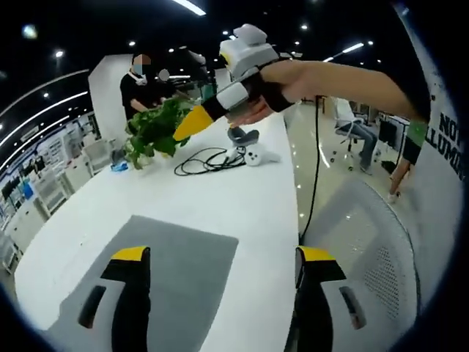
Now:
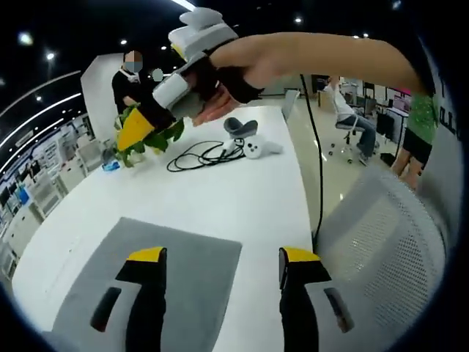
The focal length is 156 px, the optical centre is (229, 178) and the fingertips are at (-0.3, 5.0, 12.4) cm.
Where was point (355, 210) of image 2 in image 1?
[333, 218]
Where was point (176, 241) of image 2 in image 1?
[182, 237]
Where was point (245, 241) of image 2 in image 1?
[241, 237]
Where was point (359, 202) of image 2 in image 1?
[338, 209]
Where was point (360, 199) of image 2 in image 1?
[339, 206]
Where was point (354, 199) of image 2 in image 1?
[334, 206]
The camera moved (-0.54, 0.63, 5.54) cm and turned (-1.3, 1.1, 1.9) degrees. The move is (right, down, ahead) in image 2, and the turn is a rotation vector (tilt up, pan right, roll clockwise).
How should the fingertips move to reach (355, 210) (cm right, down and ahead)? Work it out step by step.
In image 1: (333, 218)
Lens distortion: too large to triangulate
Depth by eye ≈ 17.8 cm
Right of the camera ≈ 19.5 cm
Down from the camera ≈ 5.0 cm
From the fingertips = (right, down, depth) - fingertips = (19.5, 5.0, 17.8) - (-0.3, 5.0, 12.4) = (19.8, 0.0, 5.4) cm
Between the fingers? no
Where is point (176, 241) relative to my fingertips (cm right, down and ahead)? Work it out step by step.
In image 1: (182, 237)
Lens distortion: small
With the camera's turn undone = (182, 237) rotated by (1.3, -1.1, -1.9) degrees = (181, 235)
Disparity in y = 235 - 241 = -6 px, too small to triangulate
Depth by eye ≈ 27.8 cm
Right of the camera ≈ -10.6 cm
Down from the camera ≈ 12.5 cm
From the fingertips = (right, down, depth) - fingertips = (-10.6, 12.5, 27.8) - (-0.3, 5.0, 12.4) = (-10.3, 7.5, 15.4) cm
Between the fingers? no
